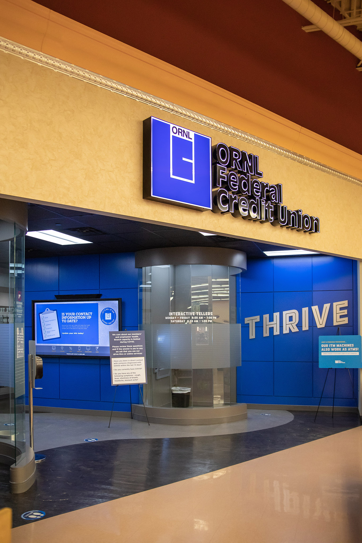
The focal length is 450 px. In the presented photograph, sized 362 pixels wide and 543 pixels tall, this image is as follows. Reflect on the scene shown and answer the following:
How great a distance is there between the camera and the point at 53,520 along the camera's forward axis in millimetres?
3875

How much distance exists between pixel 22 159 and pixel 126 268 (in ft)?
17.4

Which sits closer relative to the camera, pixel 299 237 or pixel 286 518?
pixel 286 518

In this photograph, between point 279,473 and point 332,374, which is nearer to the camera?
point 279,473

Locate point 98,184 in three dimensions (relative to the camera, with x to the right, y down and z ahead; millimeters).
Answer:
(-752, -794, 4086)

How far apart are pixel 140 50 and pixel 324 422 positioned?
6.63 meters

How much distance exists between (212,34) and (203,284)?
419 centimetres

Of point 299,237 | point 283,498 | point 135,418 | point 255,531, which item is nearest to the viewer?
point 255,531

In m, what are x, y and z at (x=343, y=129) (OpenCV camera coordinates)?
(2.49, -2.18, 6.91)

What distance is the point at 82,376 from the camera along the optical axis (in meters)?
8.92

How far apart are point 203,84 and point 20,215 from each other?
244 centimetres

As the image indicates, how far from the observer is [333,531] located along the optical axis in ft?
12.1

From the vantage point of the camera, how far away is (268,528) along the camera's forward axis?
3.75 metres

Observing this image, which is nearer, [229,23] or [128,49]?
[128,49]

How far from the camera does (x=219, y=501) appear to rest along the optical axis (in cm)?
433

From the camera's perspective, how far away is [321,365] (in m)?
8.16

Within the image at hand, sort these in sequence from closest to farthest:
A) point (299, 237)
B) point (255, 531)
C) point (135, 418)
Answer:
point (255, 531) < point (299, 237) < point (135, 418)

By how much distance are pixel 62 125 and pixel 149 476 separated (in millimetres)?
3800

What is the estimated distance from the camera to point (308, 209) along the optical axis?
6.53 meters

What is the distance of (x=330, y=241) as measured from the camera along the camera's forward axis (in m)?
6.93

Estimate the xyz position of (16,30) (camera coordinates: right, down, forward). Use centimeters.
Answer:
(-133, -195, 364)

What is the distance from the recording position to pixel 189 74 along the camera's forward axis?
4.76 metres

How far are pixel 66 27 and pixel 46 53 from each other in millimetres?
282
